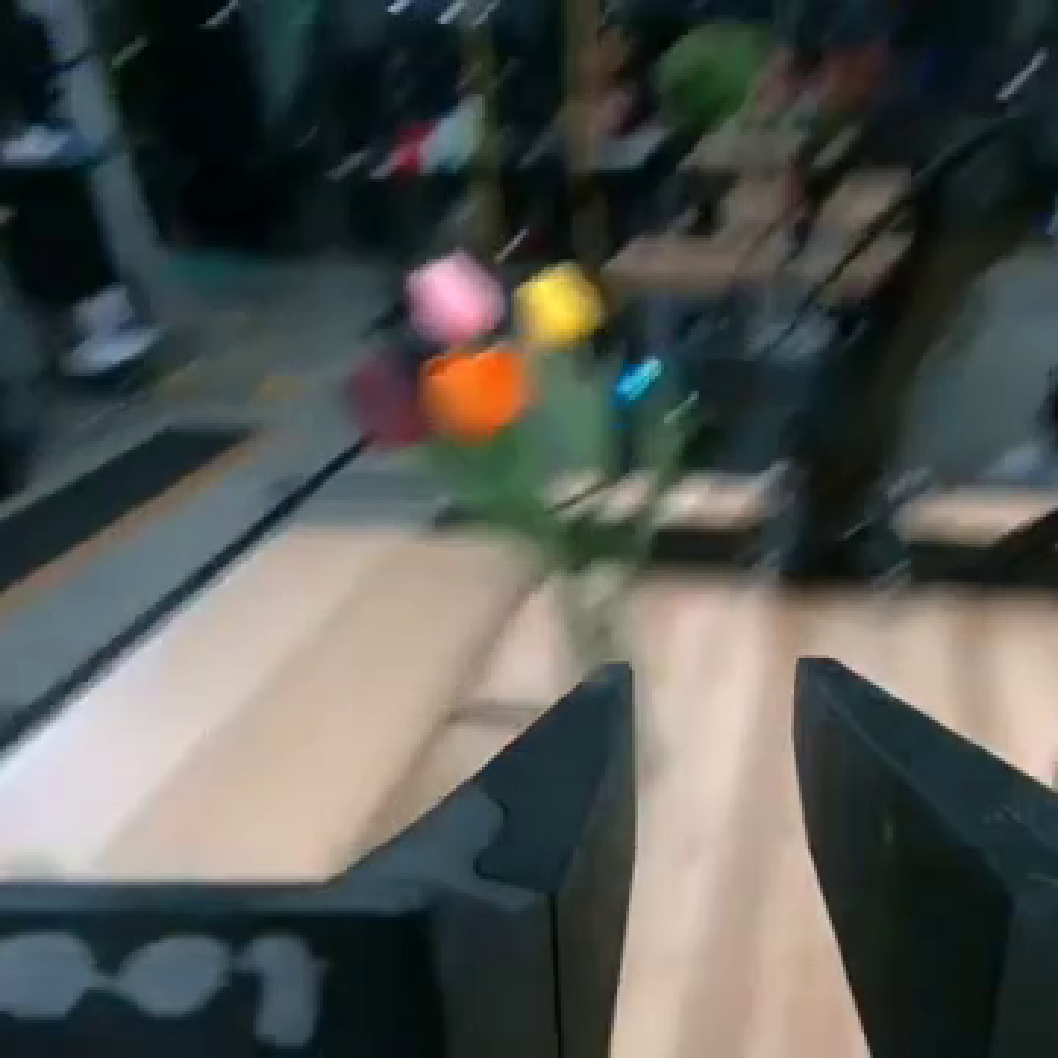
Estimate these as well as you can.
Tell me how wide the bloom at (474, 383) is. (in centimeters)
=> 5.0 centimeters
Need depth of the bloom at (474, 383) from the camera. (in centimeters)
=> 42.8 centimeters
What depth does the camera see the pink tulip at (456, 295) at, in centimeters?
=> 50.1 centimeters
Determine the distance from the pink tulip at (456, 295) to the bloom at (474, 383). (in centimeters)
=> 9.6 centimeters
